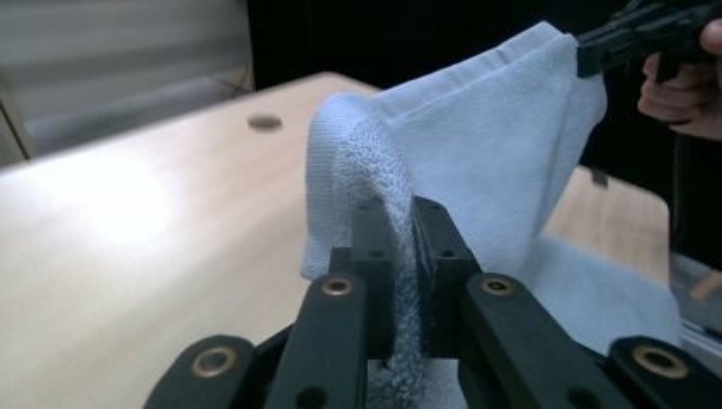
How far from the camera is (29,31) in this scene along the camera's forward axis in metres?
1.131

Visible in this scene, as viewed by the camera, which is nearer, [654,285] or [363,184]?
[363,184]

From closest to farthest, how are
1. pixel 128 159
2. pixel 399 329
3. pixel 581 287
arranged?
pixel 399 329 → pixel 581 287 → pixel 128 159

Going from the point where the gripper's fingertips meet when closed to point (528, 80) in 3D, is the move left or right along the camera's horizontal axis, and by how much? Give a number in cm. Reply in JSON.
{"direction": "right", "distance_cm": 9.2}

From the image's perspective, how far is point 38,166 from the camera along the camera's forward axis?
0.397 metres

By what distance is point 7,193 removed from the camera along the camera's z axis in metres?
0.357

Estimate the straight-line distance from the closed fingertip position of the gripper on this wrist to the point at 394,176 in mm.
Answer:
19

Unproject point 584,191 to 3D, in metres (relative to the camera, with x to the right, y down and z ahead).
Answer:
(0.307, -0.018, 0.504)

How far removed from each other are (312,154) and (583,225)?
417mm

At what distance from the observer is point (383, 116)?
16.4cm

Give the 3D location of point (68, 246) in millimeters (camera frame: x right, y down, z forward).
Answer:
(-251, 36, 315)

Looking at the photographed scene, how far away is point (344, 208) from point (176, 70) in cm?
175.2

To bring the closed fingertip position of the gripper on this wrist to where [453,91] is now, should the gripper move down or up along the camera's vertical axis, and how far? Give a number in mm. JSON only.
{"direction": "up", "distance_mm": 66}

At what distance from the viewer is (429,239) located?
0.089 m

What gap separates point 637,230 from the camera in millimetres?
446

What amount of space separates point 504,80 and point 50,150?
1858mm

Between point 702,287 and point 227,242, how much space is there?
68.13 inches

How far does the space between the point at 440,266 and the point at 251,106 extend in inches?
22.06

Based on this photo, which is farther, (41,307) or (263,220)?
(263,220)

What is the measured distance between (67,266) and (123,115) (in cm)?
183.0

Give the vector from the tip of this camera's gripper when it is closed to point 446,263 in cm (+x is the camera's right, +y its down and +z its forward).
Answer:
(0.9, 0.5, -3.4)

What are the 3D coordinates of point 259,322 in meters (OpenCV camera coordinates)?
(-0.078, 0.090, 0.282)

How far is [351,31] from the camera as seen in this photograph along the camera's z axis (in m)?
1.304

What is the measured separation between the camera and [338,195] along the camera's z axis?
0.126m

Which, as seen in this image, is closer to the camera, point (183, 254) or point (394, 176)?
point (394, 176)

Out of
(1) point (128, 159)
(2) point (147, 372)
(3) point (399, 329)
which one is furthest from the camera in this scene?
(1) point (128, 159)

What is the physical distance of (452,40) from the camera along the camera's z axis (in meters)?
1.124
